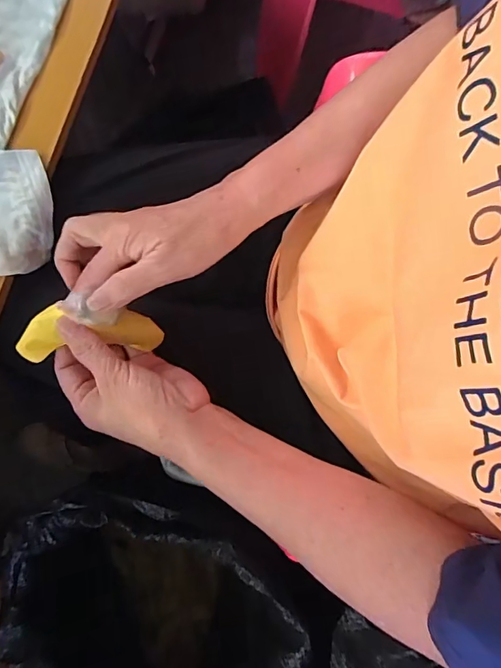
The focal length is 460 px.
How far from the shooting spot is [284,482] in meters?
0.289

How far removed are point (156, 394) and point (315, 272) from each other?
0.466 feet

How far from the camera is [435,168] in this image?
246 mm

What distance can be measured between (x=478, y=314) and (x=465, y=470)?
7.3cm

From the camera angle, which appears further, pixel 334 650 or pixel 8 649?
pixel 8 649

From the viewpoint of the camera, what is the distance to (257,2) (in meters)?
1.043

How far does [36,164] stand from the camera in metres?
0.368

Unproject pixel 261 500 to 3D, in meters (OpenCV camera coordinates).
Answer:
(0.006, 0.108, 0.291)

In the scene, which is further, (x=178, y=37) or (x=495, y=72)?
(x=178, y=37)

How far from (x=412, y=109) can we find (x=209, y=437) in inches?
8.95

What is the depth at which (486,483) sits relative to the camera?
8.34 inches

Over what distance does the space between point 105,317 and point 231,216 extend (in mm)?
109

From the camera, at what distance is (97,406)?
31.0cm

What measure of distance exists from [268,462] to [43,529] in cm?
30.9

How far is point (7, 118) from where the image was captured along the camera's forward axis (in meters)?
0.379

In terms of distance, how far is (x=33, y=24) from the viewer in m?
0.399

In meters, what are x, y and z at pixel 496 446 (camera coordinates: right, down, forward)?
(0.108, 0.050, 0.210)

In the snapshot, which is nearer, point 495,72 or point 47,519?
point 495,72

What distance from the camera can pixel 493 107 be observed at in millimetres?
219

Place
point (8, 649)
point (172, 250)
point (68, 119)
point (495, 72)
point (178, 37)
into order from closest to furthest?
1. point (495, 72)
2. point (172, 250)
3. point (68, 119)
4. point (8, 649)
5. point (178, 37)

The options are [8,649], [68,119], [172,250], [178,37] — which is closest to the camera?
[172,250]

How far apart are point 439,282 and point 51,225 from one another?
310 millimetres

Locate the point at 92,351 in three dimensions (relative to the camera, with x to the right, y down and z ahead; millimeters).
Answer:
(-109, 13, 305)
